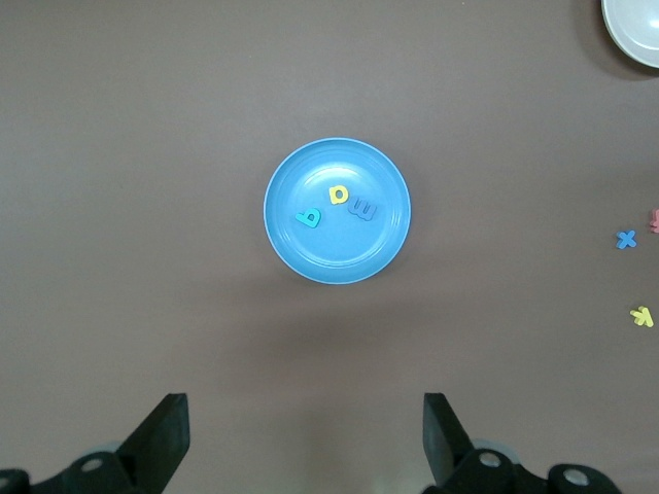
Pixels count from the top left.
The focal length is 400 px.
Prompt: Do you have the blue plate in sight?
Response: yes

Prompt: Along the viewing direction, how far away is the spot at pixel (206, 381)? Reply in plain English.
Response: Its depth is about 60.4 centimeters.

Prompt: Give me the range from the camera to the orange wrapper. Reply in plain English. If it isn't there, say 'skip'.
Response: skip

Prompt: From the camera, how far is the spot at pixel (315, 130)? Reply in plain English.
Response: Maybe 54.2 centimeters.

